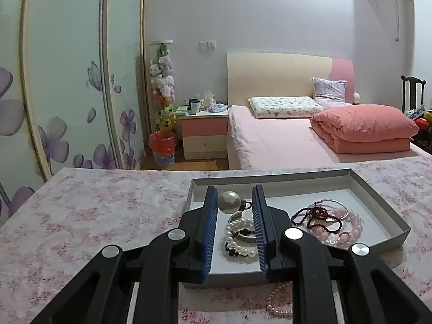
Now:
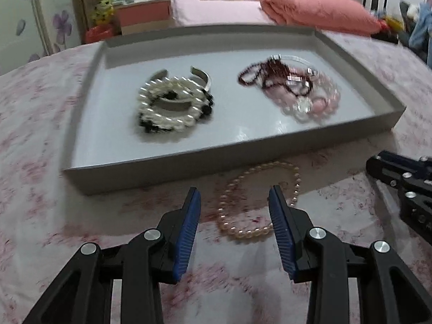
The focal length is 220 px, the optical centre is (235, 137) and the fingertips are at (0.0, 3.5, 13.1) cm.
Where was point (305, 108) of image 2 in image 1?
[334, 241]
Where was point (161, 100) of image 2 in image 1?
[239, 235]
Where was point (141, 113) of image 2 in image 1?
[227, 242]
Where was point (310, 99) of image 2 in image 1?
[338, 234]
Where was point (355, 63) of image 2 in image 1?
[378, 198]
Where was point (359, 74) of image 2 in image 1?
[380, 206]
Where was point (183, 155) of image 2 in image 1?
[257, 273]
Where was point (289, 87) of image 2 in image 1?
[325, 227]
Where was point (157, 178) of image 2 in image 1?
[237, 283]
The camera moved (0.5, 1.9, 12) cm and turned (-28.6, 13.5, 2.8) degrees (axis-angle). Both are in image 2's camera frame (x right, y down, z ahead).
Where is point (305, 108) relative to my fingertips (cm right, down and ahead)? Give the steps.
In image 1: (334, 241)
Lens distortion: too large to triangulate
Estimated depth ≈ 20.6 cm
Right of the camera ≈ 6.8 cm
Down from the camera ≈ -2.9 cm
Offset = (right, down, depth) − fingertips = (6.8, -2.9, 20.6) − (0.0, 3.5, 13.1) = (6.8, -6.4, 7.5) cm
Between the fingers? no
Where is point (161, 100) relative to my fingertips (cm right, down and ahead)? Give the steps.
In image 1: (239, 235)
Lens distortion: too large to triangulate
Estimated depth ≈ 19.3 cm
Right of the camera ≈ -6.9 cm
Down from the camera ≈ -3.4 cm
Offset = (right, down, depth) − fingertips = (-6.9, -3.4, 19.3) − (0.0, 3.5, 13.1) = (-6.9, -6.9, 6.2) cm
Between the fingers? no
